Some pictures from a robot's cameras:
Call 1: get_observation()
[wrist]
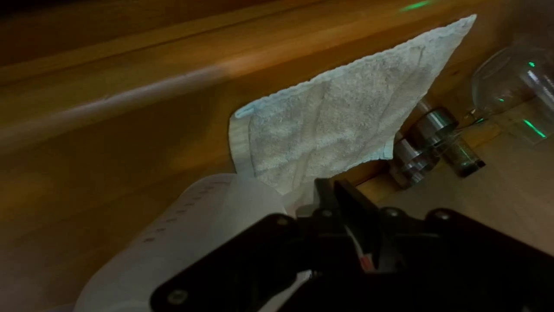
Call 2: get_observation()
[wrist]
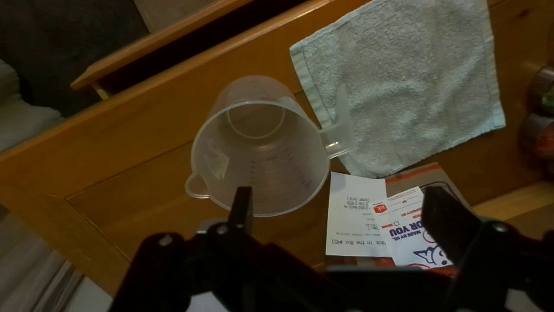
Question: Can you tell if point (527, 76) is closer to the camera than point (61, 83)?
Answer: Yes

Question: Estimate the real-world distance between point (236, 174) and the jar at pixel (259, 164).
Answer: Approximately 3.8 centimeters

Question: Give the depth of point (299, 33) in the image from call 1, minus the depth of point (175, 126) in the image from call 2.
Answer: -20.9 centimeters

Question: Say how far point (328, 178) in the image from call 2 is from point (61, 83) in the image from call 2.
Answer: Approximately 122.1 centimeters

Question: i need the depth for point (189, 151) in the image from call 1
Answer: Approximately 22.2 centimeters

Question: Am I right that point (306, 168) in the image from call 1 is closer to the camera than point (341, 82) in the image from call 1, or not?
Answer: No

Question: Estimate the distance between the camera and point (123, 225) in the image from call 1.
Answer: Approximately 26.3 centimeters

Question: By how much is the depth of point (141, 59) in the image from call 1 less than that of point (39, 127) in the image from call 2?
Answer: 97.6 centimeters

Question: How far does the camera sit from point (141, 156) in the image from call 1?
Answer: Approximately 20.0 centimeters

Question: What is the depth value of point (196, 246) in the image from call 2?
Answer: Approximately 11.4 centimeters

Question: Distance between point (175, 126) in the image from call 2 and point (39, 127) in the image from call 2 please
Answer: Approximately 104.3 centimeters

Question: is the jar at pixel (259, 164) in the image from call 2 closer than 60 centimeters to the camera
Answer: Yes

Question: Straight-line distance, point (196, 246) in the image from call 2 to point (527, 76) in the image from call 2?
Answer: Approximately 48.2 centimeters

